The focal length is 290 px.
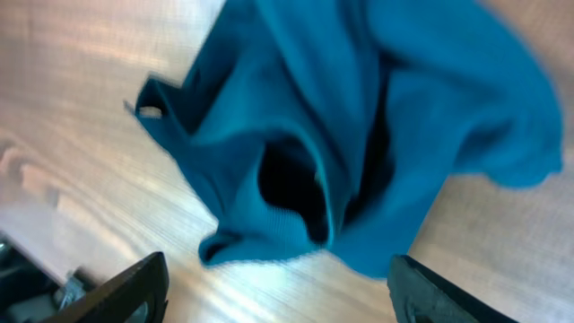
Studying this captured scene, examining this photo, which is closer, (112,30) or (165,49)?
(165,49)

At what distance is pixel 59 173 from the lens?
46.8 cm

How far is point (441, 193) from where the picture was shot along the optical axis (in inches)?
8.57

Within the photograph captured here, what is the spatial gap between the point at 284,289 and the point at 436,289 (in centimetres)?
25.1

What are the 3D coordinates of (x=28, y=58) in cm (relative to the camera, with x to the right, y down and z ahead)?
(-41.2, -16.4, 46.4)

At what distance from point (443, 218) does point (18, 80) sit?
0.654 m

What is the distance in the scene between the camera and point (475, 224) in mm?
210

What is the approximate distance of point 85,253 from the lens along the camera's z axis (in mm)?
467

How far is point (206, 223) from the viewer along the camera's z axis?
13.07 inches

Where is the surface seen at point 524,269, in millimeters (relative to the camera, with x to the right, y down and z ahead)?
(167, 76, 200)

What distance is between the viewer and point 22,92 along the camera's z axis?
0.487 metres

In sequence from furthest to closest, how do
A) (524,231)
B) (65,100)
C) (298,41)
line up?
1. (65,100)
2. (524,231)
3. (298,41)

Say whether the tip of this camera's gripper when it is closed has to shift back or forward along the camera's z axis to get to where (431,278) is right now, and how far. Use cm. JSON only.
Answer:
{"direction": "back", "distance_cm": 2.2}

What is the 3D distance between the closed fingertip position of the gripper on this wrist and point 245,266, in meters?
0.238

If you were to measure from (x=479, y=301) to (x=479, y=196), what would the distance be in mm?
174

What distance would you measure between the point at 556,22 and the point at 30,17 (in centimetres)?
63.0

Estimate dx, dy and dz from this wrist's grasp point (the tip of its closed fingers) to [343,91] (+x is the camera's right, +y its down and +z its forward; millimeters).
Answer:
(31, -71, 59)

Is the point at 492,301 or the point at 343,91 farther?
the point at 492,301

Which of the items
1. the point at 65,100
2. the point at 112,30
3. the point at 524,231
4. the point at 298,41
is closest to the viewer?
the point at 298,41

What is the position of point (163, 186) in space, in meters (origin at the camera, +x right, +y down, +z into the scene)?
(-0.148, 0.031, 0.357)

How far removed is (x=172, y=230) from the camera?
36.1 cm

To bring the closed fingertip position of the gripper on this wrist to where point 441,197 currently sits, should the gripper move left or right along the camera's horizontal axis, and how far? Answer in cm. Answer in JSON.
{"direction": "right", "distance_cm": 11.9}

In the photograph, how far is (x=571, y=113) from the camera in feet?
0.586

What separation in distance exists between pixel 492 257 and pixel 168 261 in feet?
1.142

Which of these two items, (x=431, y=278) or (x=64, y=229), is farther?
(x=64, y=229)

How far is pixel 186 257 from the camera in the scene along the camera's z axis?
357mm

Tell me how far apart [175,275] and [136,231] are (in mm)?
84
